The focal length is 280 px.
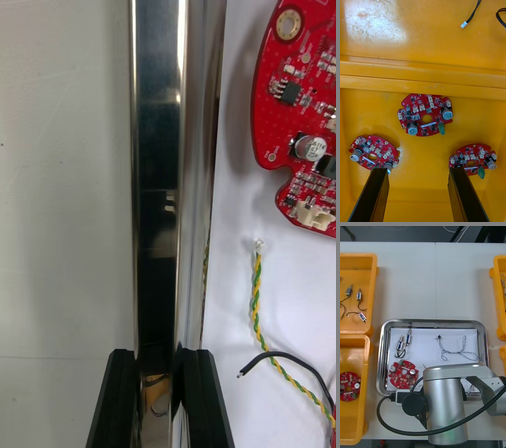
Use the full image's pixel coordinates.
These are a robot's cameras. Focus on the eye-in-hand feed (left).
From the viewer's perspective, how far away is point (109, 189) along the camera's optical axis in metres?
0.096

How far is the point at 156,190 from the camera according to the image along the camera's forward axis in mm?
64

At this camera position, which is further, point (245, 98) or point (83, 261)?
point (83, 261)

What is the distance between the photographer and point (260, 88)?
70mm

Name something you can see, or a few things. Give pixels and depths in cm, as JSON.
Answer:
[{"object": "shiny rectangular metal tray", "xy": [157, 175], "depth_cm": 6.3}, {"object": "round red circuit board", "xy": [308, 119], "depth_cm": 7.4}]

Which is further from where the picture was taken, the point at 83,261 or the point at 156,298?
the point at 83,261

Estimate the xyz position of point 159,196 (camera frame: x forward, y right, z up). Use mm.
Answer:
(65, 0, 6)

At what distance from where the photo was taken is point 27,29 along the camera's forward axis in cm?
8.1

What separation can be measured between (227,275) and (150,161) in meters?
0.060

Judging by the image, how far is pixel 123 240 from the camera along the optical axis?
0.103m

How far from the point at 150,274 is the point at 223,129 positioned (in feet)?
0.166

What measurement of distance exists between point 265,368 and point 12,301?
0.111m

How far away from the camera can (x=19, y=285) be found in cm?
11.0

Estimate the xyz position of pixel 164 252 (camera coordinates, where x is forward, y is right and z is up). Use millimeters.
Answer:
(69, 1, -7)

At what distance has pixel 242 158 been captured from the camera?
0.090m

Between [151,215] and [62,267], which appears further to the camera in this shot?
[62,267]

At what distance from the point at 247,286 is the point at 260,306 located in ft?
0.037

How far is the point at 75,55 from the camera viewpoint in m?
0.083
